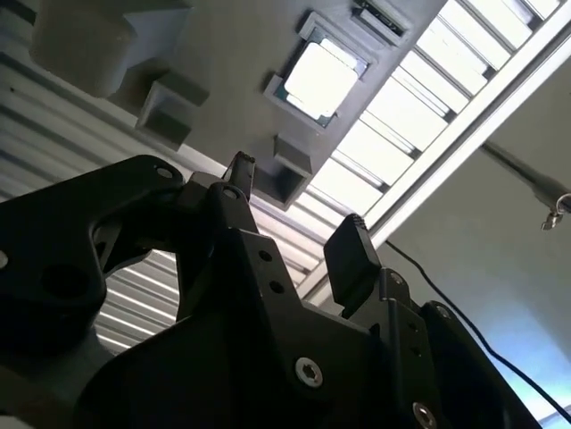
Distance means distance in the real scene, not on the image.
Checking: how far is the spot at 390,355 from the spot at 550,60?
roughly 295 mm
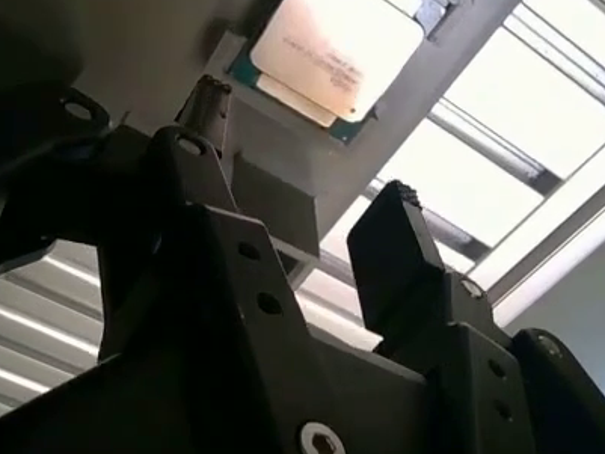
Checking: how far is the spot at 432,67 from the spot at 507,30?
roughly 30 mm
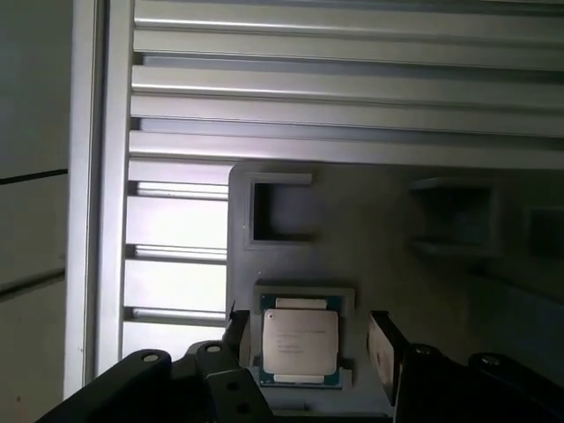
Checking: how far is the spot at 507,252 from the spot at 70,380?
roughly 281 mm
